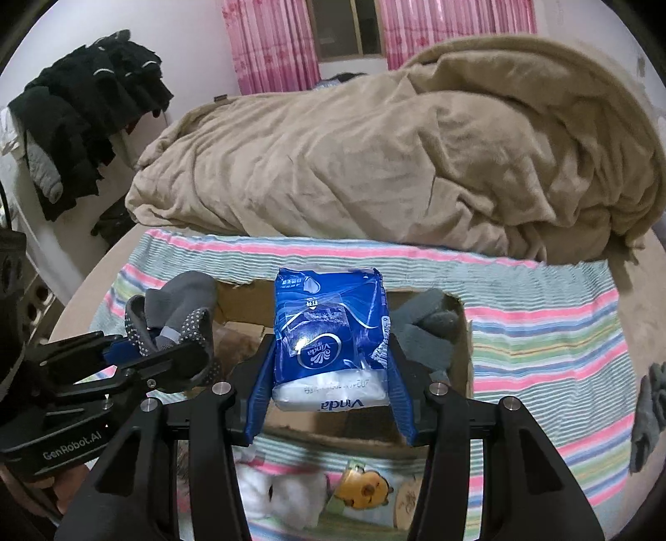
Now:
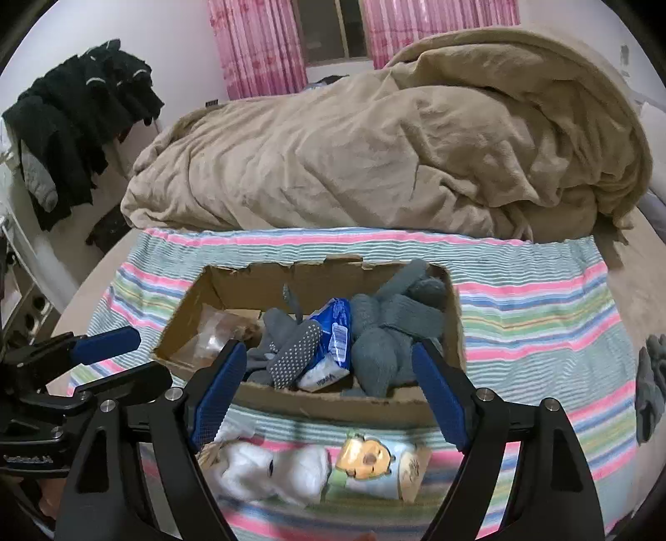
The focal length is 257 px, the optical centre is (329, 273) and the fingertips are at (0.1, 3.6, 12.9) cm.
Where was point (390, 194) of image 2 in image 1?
[403, 208]
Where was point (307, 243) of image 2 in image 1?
[314, 255]
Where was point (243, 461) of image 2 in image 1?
[243, 484]
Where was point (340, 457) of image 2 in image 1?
[339, 486]
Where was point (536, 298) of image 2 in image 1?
[546, 325]
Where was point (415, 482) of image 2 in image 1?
[410, 511]
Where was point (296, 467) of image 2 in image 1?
[295, 492]
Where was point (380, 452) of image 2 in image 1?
[379, 484]
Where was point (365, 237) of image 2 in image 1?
[375, 253]
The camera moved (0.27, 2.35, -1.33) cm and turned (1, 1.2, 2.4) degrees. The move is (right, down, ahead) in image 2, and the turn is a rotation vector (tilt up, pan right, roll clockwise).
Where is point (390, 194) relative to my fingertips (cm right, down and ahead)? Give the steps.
Same point in image 1: (403, 208)
Lens distortion: too large to triangulate
Depth ≈ 31.0 cm
Right of the camera ≈ 7.8 cm
Down from the camera ≈ -10.1 cm
Offset = (right, down, depth) - fingertips = (7.8, -10.1, 31.0) - (0.1, 3.6, 12.9) = (7.7, -13.7, 18.1) cm
Is that point where the fingertips would close? no
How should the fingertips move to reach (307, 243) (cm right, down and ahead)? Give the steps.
Same point in image 1: (314, 255)
Lens distortion: small
Corrected for the turn = (314, 255) rotated by (-1, -1.2, -2.4) degrees = (308, 260)
Parallax in y = 260 - 243 = 17 px
Pixels from centre = 260 - 273 = -13 px
Depth = (focal length · move down - pixels from centre · move ahead) / parallax = (257 · 2.35 - (-13) · (-1.33)) / 17 = (603.95 - 17.29) / 17 = 586.66 / 17 = 34.5 cm
Right of the camera = (x - centre x) · depth / focal length = (307 - 329) · 34.5 / 257 = -3.0 cm
Down from the camera = (y - centre y) · depth / focal length = (243 - 273) · 34.5 / 257 = -4.0 cm
Offset = (right, down, depth) - fingertips = (-3.0, -4.0, 34.5) - (0.1, 3.6, 12.9) = (-3.1, -7.6, 21.6) cm
Is that point where the fingertips would close? no
